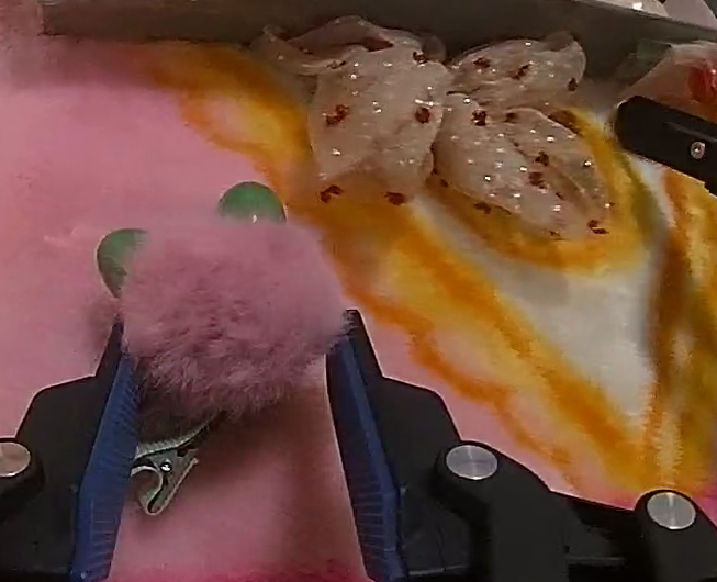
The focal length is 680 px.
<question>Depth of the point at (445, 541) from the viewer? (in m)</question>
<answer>0.074 m</answer>
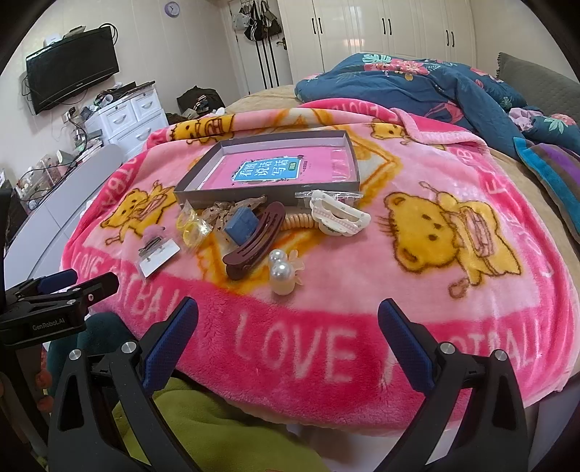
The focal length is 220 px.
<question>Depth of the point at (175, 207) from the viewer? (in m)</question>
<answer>0.384 m</answer>
